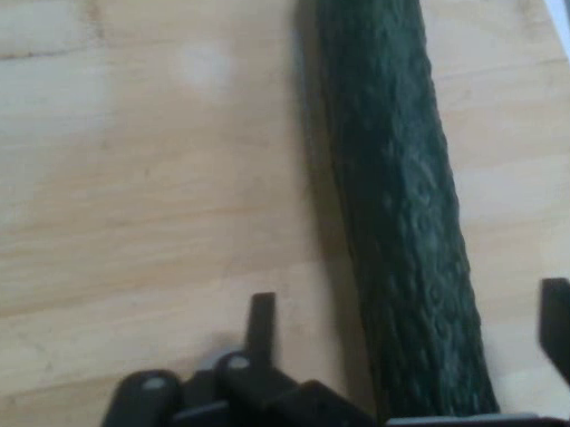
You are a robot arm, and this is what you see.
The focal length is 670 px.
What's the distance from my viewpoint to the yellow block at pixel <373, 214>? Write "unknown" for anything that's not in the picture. unknown
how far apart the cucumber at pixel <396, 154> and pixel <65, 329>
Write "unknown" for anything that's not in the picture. 4.6 in
